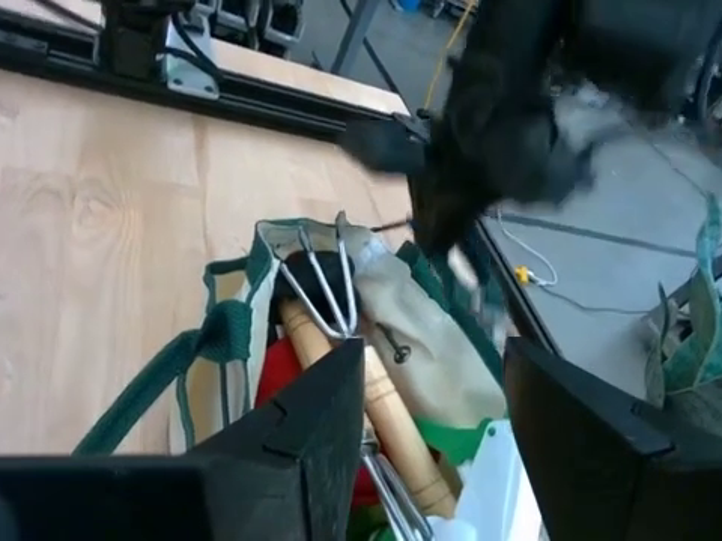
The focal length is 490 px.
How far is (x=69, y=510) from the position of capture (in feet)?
0.123

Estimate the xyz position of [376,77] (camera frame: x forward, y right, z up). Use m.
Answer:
(2.905, 0.097, 1.147)

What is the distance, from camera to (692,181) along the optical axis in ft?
13.113

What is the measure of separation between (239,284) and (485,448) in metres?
0.125

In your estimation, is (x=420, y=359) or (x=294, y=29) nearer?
(x=420, y=359)

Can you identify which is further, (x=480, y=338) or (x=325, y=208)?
(x=325, y=208)

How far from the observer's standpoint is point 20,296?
1.005 feet

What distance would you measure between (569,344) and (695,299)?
185.0 cm

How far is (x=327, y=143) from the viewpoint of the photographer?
1.900 feet

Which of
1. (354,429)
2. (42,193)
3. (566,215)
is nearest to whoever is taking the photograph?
(354,429)

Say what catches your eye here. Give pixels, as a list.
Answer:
- rake (343,329)

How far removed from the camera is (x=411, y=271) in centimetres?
24.6

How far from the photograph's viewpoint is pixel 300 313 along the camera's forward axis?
0.769ft

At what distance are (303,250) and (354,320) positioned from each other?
4.2cm

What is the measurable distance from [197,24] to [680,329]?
57.8 centimetres

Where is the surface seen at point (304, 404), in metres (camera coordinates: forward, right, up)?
(0.073, -0.008, -0.020)

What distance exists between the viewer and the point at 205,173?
45.4cm

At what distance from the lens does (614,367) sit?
1.987 meters
